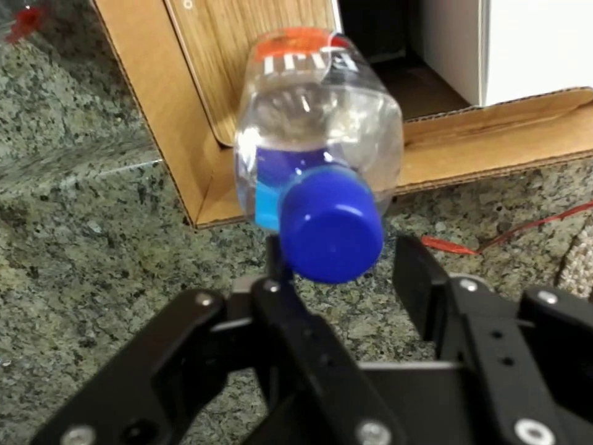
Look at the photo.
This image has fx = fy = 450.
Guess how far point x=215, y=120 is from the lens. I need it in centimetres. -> 29.7 centimetres
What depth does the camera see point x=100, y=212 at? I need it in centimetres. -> 39.3 centimetres
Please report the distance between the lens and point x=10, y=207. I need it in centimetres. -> 38.8 centimetres
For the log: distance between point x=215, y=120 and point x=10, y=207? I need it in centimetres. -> 22.8 centimetres
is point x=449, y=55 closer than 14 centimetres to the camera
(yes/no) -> no
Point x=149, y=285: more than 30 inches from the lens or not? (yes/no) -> no
